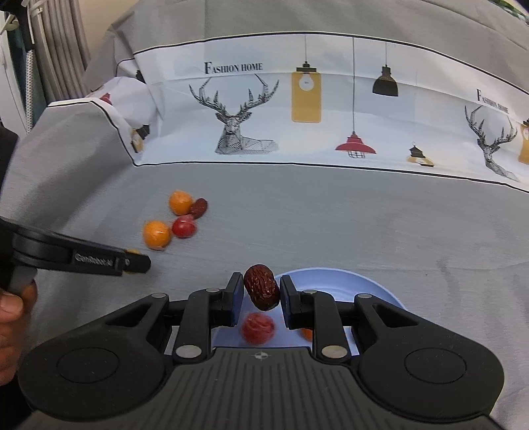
- Between the orange fruit at <181, 200> and the light blue plate at <342, 284>, which is at greater depth?
- The orange fruit
- Between the red fruit at <258, 329> and the wrinkled dried date at <261, 287>, which is further from where the shot was taken?
- The red fruit
- Edge to edge, how wide is the wrinkled dried date at <261, 287> in mm?
- 17 mm
